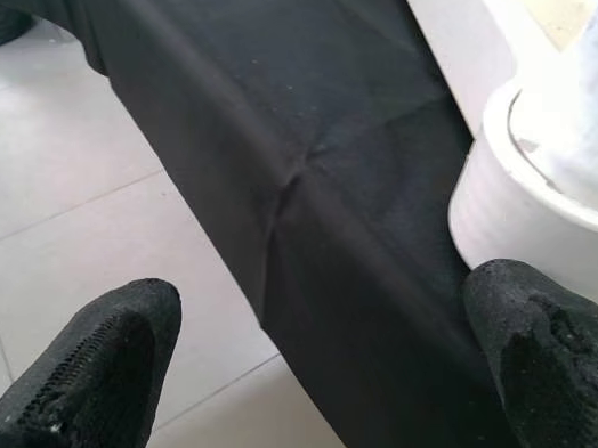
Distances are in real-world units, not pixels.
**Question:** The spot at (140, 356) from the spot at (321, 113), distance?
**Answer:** 11.9 cm

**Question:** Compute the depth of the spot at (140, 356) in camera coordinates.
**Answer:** 8.0 cm

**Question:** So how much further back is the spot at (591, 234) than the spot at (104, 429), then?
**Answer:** 2.1 cm

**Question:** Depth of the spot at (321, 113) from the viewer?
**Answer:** 17.3 cm

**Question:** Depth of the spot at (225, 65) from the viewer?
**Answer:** 19.2 cm

